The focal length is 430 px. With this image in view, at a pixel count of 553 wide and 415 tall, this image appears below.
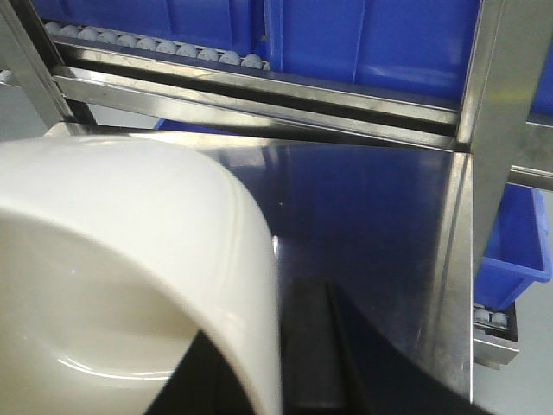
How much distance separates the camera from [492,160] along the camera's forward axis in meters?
0.504

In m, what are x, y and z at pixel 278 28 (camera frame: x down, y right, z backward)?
(-0.211, 0.005, -0.549)

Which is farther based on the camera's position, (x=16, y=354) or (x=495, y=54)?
(x=495, y=54)

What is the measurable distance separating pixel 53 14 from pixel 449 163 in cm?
65.8

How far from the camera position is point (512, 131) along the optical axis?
1.543 feet

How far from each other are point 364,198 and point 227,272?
1.280ft

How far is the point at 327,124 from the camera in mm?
537

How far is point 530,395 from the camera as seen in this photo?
101.3 cm

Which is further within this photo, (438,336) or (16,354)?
(438,336)

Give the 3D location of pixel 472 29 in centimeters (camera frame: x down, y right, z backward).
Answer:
(-17.5, 21.0, -46.0)

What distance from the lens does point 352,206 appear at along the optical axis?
0.455 metres

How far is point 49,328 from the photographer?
6.20 inches

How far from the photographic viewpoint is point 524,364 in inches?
41.54

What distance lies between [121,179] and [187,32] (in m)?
0.607

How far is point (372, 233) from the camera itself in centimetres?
42.5

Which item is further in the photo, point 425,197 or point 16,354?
point 425,197

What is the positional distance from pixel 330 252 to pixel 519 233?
87.0cm

